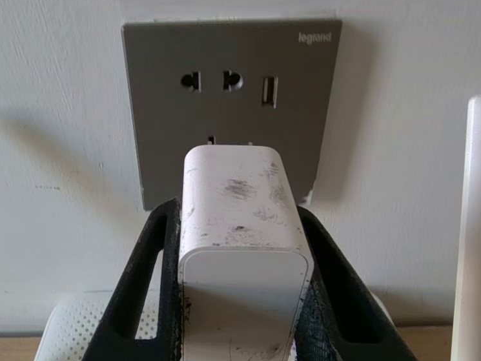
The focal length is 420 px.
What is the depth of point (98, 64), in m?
0.176
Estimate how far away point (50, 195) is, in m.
0.217
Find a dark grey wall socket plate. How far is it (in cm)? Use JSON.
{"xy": [232, 80], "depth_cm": 17.5}
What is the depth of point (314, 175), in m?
0.202
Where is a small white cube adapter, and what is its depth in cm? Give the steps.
Pixel: (242, 279)
Opposite edges: (179, 270), (313, 270)
Span in the image = 313 - 179 = 134 px
True span ≈ 3.1 cm
Depth = focal length × true span / span in the image = 420 × 3.1 / 134 = 9.7 cm
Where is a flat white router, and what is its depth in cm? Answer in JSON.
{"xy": [54, 357], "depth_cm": 22.2}
